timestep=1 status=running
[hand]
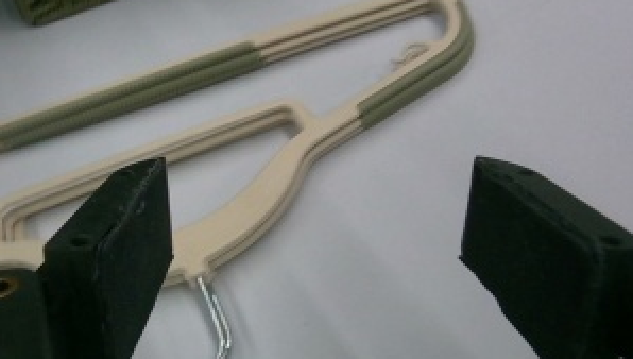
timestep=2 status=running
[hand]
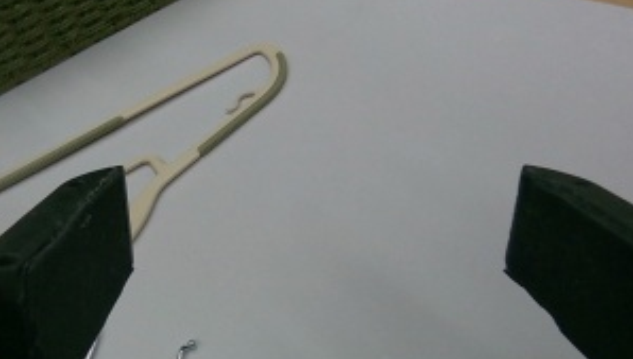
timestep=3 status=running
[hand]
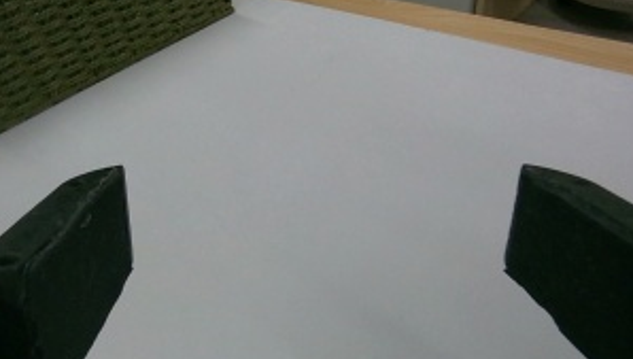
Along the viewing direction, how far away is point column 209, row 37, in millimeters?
500 millimetres.
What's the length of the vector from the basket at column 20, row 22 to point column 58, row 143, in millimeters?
109 millimetres.
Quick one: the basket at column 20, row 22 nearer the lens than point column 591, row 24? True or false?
True.
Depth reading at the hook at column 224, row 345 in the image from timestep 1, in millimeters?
172 millimetres.
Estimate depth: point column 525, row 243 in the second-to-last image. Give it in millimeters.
98 millimetres.
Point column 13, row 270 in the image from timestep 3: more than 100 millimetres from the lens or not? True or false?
False.
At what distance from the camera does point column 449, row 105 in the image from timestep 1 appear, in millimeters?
253 millimetres.
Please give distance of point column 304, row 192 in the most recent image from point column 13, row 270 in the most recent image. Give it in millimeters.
250 millimetres.
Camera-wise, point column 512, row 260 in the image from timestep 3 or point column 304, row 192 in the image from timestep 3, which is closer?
Point column 512, row 260 in the image from timestep 3.
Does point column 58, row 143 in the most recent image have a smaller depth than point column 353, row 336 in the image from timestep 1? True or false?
False.
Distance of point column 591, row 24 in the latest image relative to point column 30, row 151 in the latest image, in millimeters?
1828 millimetres.
